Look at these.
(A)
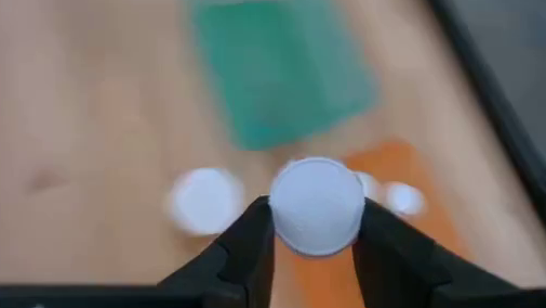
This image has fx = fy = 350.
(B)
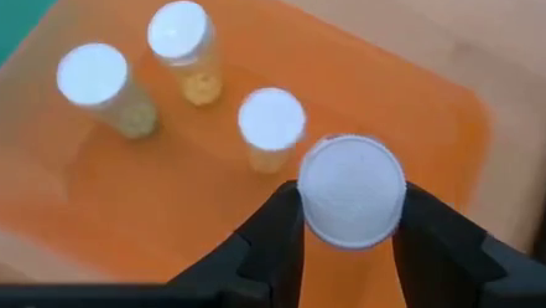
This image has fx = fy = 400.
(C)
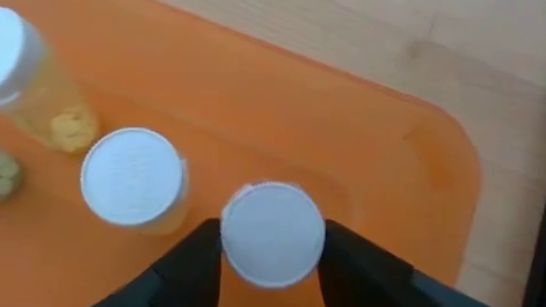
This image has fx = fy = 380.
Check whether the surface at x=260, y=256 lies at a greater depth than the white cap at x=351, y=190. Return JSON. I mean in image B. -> {"answer": false}
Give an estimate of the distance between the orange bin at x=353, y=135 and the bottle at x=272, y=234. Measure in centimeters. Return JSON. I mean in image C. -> {"answer_cm": 9.0}
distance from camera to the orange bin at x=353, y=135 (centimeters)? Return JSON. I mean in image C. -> {"answer_cm": 16.9}
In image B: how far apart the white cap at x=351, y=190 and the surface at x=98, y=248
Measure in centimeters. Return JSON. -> {"answer_cm": 16.4}
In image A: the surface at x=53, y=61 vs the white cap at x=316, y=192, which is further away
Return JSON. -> {"answer": "surface at x=53, y=61"}
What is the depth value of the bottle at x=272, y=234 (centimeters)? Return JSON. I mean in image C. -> {"answer_cm": 9.2}
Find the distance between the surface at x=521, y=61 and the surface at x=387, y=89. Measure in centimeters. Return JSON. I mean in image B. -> {"answer_cm": 9.2}
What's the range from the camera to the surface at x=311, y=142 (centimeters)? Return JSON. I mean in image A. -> {"answer_cm": 34.7}
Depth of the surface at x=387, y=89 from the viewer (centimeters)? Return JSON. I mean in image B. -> {"answer_cm": 22.9}
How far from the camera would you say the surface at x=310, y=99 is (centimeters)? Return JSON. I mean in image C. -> {"answer_cm": 17.1}
